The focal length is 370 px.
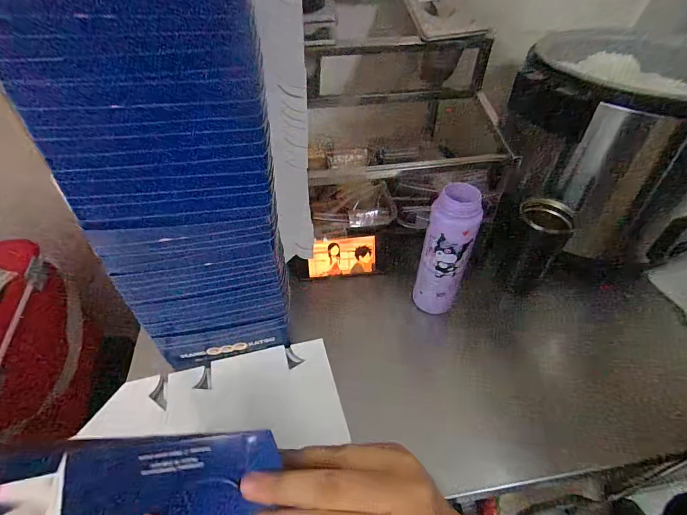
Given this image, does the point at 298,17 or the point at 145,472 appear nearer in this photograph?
the point at 145,472

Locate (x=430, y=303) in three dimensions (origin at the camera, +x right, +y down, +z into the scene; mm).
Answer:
(141, 75, 601)

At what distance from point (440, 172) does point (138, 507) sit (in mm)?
636

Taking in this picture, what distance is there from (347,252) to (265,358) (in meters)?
0.233

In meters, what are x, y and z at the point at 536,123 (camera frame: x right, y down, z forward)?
(0.317, -0.220, 0.606)

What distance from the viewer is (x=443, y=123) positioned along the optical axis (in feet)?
2.232

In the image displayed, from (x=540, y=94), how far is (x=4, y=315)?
36.25 inches

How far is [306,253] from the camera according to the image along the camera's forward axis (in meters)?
0.603

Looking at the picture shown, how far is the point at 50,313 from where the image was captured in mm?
675

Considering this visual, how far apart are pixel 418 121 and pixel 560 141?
24.6 centimetres

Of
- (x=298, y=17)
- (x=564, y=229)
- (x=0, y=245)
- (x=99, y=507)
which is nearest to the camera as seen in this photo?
(x=99, y=507)

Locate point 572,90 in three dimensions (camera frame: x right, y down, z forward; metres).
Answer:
(0.351, -0.257, 0.565)

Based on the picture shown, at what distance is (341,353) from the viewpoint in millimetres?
733

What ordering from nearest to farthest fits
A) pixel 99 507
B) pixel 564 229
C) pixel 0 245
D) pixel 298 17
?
pixel 99 507
pixel 298 17
pixel 564 229
pixel 0 245

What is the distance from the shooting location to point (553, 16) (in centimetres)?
70.5

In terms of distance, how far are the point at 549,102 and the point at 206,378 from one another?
672 mm

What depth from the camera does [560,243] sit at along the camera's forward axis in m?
0.614

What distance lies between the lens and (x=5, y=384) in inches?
22.15

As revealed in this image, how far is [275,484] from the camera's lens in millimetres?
213

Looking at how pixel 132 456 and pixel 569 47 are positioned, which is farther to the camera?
pixel 569 47

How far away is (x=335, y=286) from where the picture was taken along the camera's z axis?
707mm

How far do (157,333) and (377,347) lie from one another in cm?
40.3
